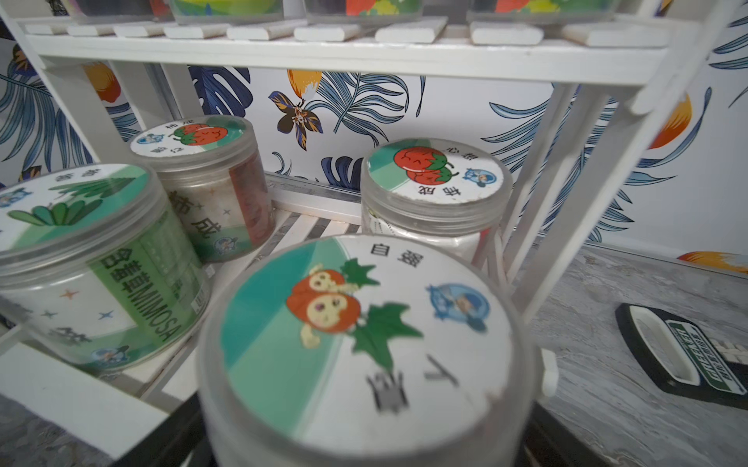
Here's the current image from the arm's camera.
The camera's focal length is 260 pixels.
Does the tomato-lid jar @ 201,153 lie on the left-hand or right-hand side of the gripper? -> Left
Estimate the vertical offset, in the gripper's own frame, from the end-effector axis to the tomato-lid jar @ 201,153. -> Up 5.3 cm
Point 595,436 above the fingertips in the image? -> No
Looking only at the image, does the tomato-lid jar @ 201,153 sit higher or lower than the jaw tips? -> Higher
